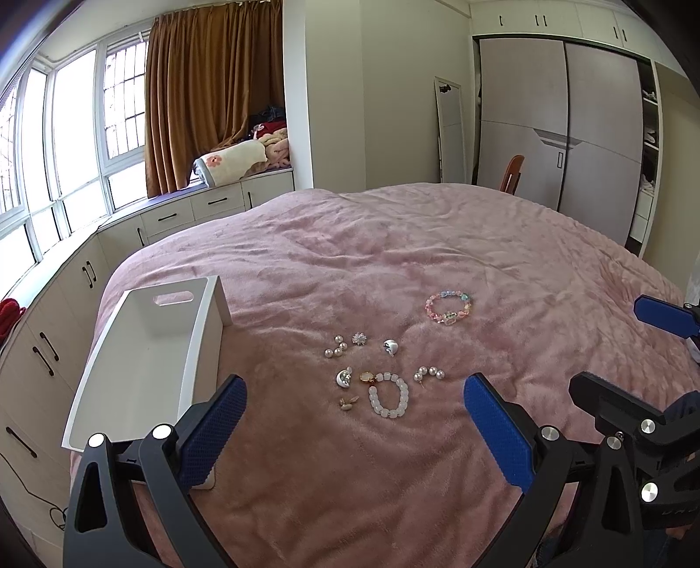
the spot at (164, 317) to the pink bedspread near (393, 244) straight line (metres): 0.479
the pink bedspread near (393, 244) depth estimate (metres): 0.569
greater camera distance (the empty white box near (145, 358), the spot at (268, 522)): empty white box near (145, 358)
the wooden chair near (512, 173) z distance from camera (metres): 1.340
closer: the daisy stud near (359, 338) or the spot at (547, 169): daisy stud near (359, 338)
